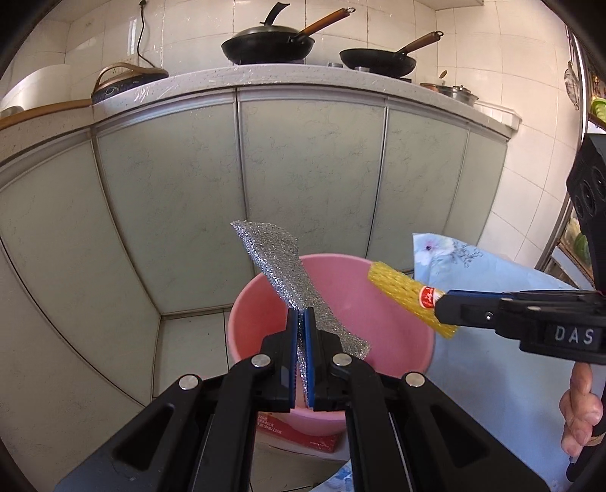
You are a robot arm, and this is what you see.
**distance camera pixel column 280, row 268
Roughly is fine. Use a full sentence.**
The camera sees pixel column 280, row 268 at a depth of 0.14 m.

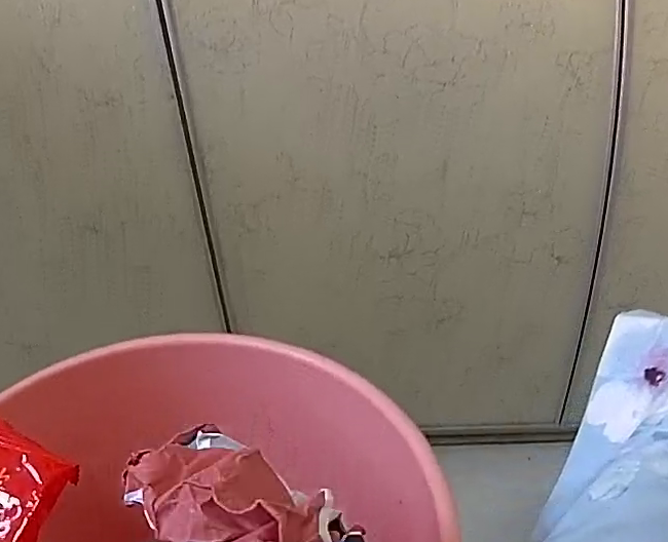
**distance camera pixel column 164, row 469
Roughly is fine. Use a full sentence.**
The camera sees pixel column 164, row 469 at a depth of 0.13 m.

